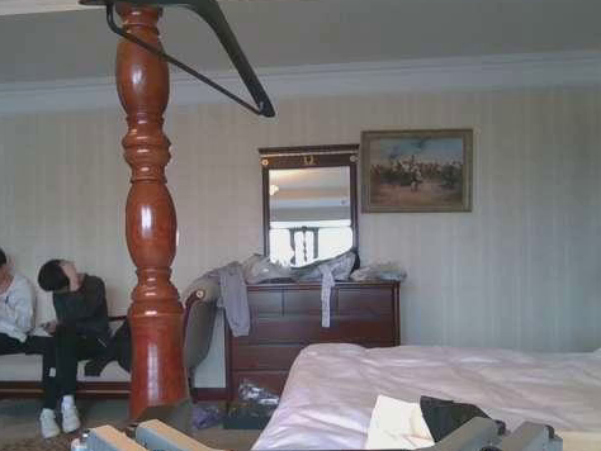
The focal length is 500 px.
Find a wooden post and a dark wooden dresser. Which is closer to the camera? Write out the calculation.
Wooden post: at (142, 74), depth ≈ 74.2 cm
Dark wooden dresser: at (364, 308), depth ≈ 326.6 cm
Comparison: 74.2 < 326.6
Closer: wooden post
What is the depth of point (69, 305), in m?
3.41
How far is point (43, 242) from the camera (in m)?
3.96
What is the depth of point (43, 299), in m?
3.96
